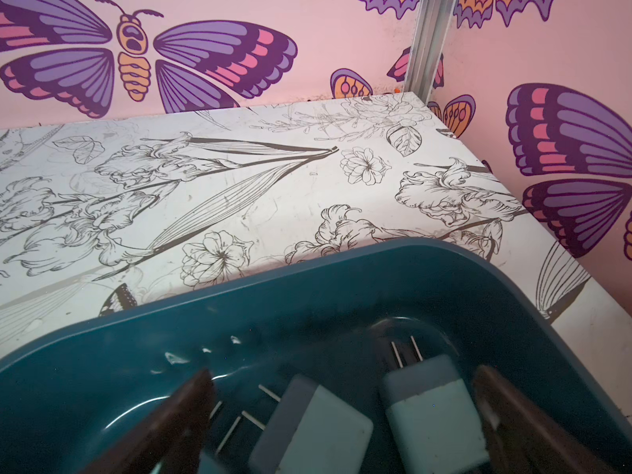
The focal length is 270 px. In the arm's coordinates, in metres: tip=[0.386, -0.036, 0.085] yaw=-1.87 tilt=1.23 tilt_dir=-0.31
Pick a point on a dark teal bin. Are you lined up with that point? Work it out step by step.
Dark teal bin: pixel (304, 318)
Spot straight below the gripper: (342, 418)
Offset right in the picture ≈ -0.025 m
Offset up in the picture ≈ 0.047 m
Picture right, in the arm's axes = (cos(yaw), sin(yaw)) = (cos(-1.87), sin(-1.87)) = (-0.295, -0.956)
Picture up, in the arm's axes = (-sin(yaw), cos(yaw)) = (0.956, -0.295)
Move = offset right * picture right + offset up * picture up = -0.025 * (-0.295, -0.956) + 0.047 * (0.956, -0.295) = (0.052, 0.010) m
Target = tip + move = (0.386, -0.036) + (0.052, 0.010) = (0.438, -0.026) m
Distance to move = sqrt(0.052^2 + 0.010^2) = 0.053 m
Lined up (within 0.02 m)? 0.053 >= 0.02, so no
